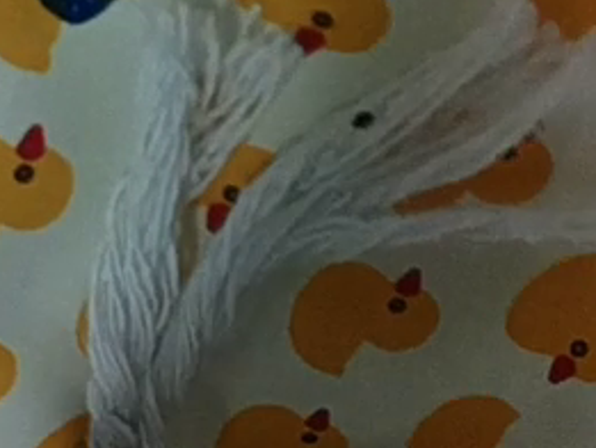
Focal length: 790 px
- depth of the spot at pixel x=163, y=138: 2.8 in
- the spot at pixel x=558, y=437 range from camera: 3.3 in
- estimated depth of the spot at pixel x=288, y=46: 2.8 in
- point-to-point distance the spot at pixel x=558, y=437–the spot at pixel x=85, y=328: 2.1 in
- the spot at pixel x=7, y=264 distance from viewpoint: 3.0 in
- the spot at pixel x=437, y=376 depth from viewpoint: 3.3 in
